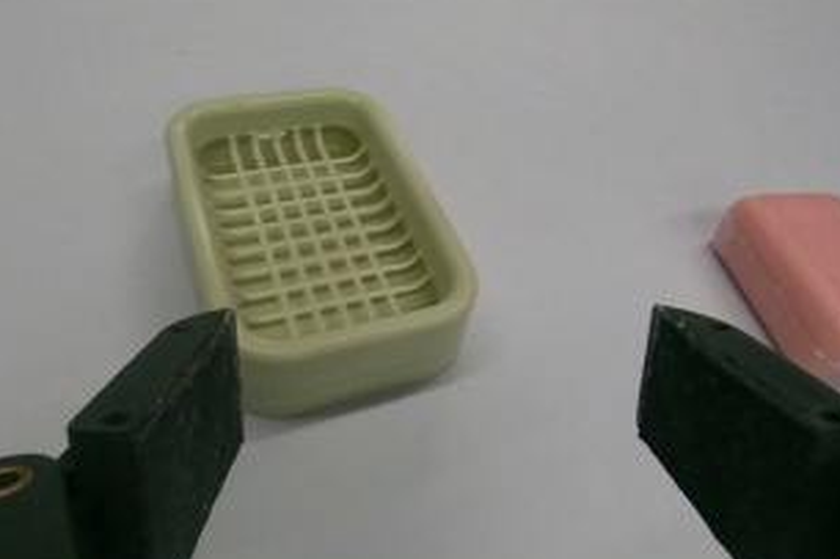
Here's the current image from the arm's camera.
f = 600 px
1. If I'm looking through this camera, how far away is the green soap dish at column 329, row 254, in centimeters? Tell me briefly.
The depth of the green soap dish at column 329, row 254 is 22.1 centimeters.
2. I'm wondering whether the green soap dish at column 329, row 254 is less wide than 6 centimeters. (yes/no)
No
